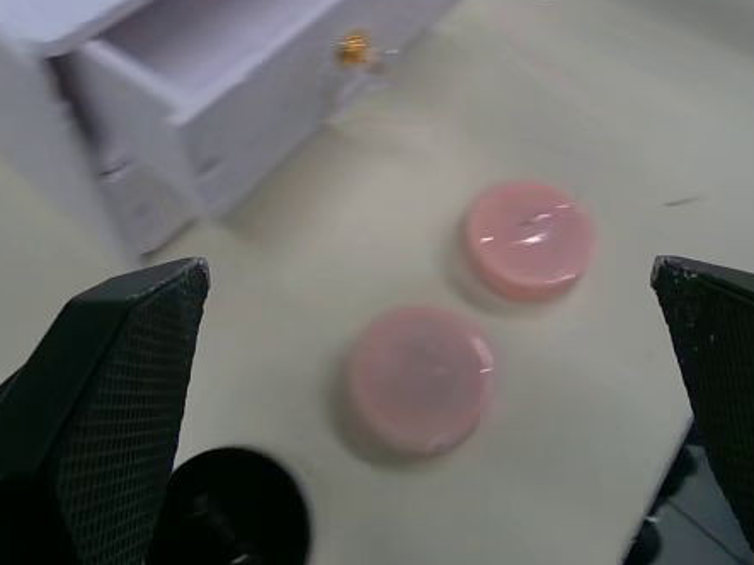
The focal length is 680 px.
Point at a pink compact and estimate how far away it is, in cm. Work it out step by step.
Location: (422, 361)
Edges: (420, 307), (420, 453)
Span in pixels = 453 - 307 = 146 px
True span: about 5.3 cm
Depth = focal length * true span / span in pixels = 680 * 5.3 / 146 = 24.7 cm
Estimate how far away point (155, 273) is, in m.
0.094
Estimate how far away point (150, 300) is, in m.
0.079
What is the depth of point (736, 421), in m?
0.079
